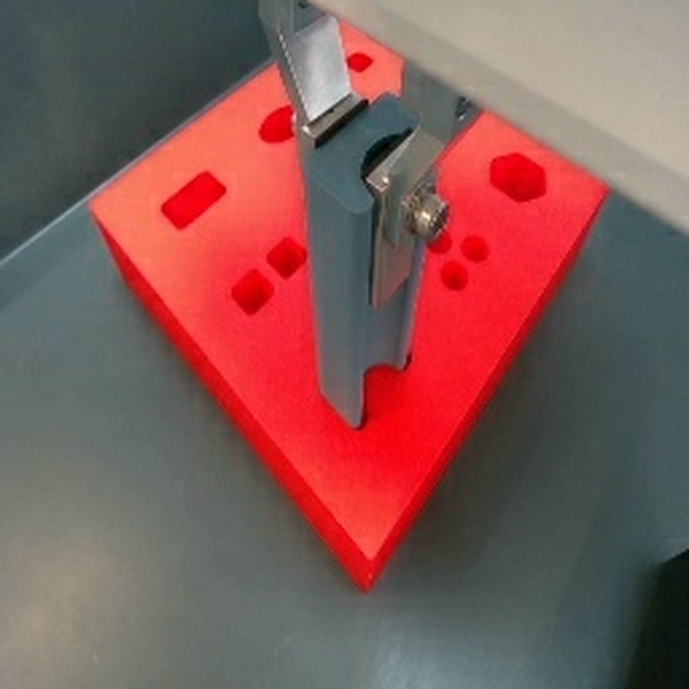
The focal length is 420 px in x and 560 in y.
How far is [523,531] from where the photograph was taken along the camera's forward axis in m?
0.210

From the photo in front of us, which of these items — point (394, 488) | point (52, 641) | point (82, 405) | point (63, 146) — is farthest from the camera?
point (63, 146)

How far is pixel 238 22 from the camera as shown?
375 millimetres

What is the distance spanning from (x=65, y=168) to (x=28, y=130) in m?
0.029

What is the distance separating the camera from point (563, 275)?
27.1cm

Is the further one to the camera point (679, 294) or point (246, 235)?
point (679, 294)

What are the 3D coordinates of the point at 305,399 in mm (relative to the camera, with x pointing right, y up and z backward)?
(-14, -19, -189)

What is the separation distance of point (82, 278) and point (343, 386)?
220mm

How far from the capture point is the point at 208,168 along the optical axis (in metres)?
0.260

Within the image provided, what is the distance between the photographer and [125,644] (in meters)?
0.191

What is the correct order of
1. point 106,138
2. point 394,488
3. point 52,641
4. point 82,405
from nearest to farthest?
point 394,488 → point 52,641 → point 82,405 → point 106,138

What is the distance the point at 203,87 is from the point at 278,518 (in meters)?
0.298

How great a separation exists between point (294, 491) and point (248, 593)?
0.042 meters

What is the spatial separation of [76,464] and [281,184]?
16.6 cm

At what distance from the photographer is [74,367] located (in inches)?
10.16

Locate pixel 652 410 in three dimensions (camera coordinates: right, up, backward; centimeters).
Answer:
(18.1, -2.8, -23.8)

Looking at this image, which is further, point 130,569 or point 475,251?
point 475,251

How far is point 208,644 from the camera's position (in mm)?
191

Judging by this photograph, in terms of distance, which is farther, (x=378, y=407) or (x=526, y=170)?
(x=526, y=170)

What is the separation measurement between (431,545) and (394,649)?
0.041 meters

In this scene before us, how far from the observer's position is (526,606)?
0.640 ft

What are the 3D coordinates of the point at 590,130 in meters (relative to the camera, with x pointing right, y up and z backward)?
(0.037, 0.024, -0.061)

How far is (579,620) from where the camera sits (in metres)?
0.192
